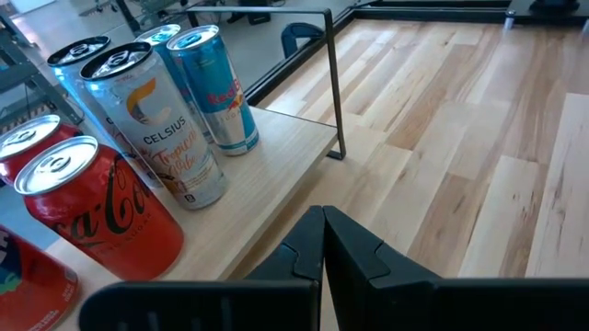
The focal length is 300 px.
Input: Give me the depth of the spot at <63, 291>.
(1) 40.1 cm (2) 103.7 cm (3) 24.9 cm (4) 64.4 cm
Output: 3
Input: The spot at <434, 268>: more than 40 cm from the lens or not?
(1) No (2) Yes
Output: 1
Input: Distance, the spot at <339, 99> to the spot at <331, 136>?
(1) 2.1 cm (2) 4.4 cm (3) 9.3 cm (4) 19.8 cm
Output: 2
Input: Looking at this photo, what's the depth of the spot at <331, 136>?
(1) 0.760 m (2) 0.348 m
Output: 2
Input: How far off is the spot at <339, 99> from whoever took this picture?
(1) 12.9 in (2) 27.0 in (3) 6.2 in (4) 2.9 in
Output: 1
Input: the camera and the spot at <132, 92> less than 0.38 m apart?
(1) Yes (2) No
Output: 1
